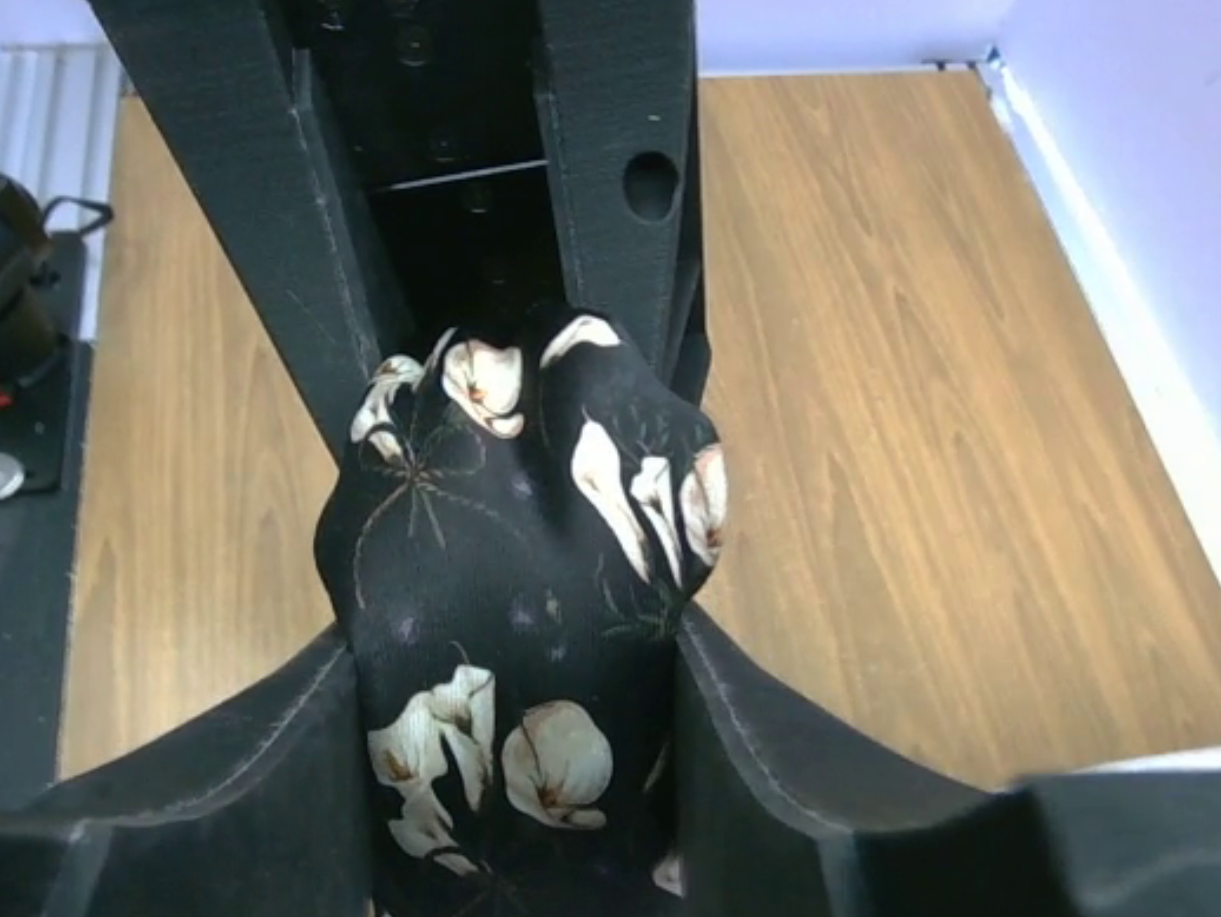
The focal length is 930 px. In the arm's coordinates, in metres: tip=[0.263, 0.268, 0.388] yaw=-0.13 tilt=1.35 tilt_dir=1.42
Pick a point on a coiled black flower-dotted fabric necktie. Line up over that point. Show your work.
Coiled black flower-dotted fabric necktie: pixel (517, 543)
Where the gripper would land: (483, 865)
Error right in the image ≈ -0.004 m
Error up in the image ≈ -0.002 m
Image right, in the arm's axes = (cos(yaw), sin(yaw)) = (cos(-0.13), sin(-0.13)) = (0.992, -0.130)
Image up, in the arm's axes = (-sin(yaw), cos(yaw)) = (0.130, 0.992)
Move = error right × image right + error up × image up = -0.004 × (0.992, -0.130) + (-0.002) × (0.130, 0.992) = (-0.004, -0.001) m
Goal = tip + move = (0.263, 0.268) + (-0.004, -0.001) = (0.259, 0.267) m
Length of the move = √((-0.004)² + (-0.001)²) = 0.004 m
Already lined up (within 0.02 m)? 0.004 < 0.02, so yes
